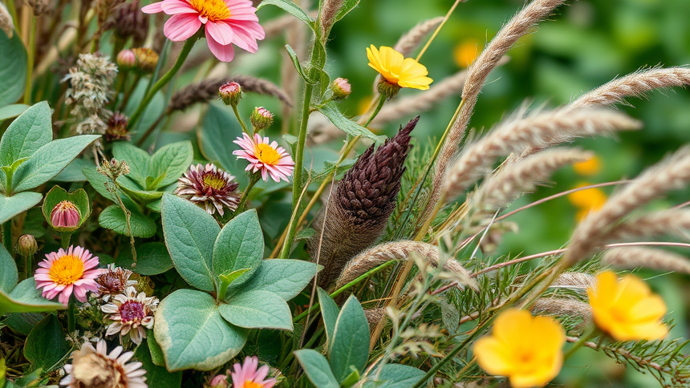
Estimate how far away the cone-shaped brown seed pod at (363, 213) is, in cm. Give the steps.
Opposite edges: (416, 117), (318, 285)
Actual span ≈ 8.4 cm
Span in pixels = √((416 - 318)² + (285 - 117)²) = 194 px
Focal length ≈ 2100 px
Depth = focal length × actual span / span in pixels = 2100 × 8.4 / 194 = 90.9 cm
